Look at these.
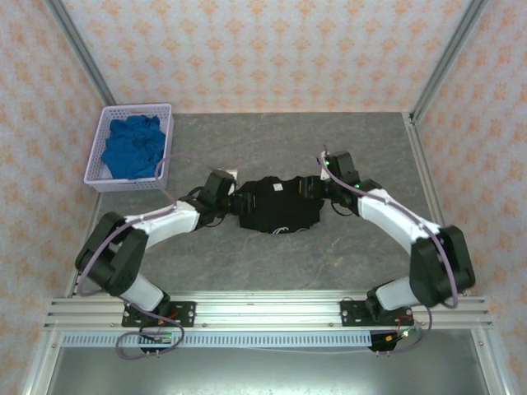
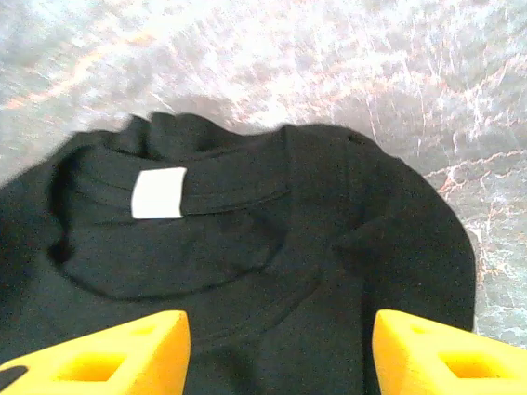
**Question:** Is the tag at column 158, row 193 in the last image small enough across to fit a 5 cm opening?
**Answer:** yep

